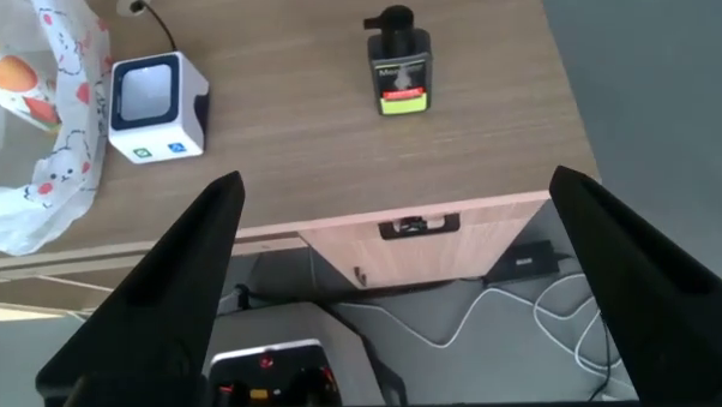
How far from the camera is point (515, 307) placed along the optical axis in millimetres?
1058

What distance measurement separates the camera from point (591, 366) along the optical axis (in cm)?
98.7

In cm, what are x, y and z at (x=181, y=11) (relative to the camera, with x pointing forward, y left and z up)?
(58.5, 26.6, 28.6)

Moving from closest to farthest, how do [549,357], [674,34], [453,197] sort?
[453,197] → [549,357] → [674,34]

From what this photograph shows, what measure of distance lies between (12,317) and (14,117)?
2.905 feet

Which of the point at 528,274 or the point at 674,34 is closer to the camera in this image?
the point at 528,274

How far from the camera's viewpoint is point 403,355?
106.0 cm

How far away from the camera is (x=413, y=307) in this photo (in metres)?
1.098

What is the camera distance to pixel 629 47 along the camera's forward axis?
1.284 metres

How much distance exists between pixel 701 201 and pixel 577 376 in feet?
1.968

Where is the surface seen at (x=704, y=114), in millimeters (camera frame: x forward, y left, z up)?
(1160, -1033, 267)

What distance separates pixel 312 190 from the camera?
0.446 meters

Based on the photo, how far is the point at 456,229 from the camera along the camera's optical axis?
49.6cm

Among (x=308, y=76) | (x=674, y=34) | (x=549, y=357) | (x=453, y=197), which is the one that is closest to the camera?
(x=453, y=197)

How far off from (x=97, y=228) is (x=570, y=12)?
5.089 feet

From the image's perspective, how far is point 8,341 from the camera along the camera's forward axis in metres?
1.206

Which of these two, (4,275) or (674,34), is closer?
(4,275)

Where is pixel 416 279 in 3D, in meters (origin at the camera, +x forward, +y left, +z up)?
(0.940, -0.135, -0.180)

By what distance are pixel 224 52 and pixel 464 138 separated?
1.142 feet

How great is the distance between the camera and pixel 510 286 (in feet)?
3.545

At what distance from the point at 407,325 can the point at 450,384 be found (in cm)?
18.3

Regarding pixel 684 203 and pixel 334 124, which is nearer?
pixel 334 124

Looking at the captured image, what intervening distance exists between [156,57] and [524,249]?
37.55 inches
